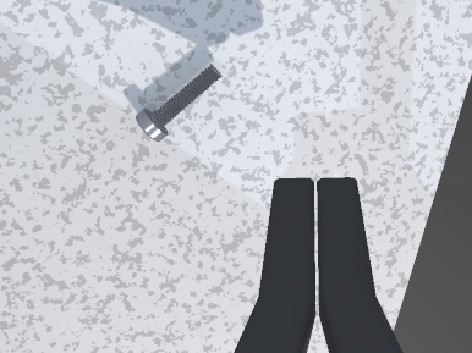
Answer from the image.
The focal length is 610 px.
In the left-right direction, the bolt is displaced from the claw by 3.7 centimeters to the left.
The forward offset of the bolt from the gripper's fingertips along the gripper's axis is 2.8 centimeters.
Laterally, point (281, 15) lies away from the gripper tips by 0.9 centimeters to the left.
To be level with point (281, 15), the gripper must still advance 5.0 centimeters.
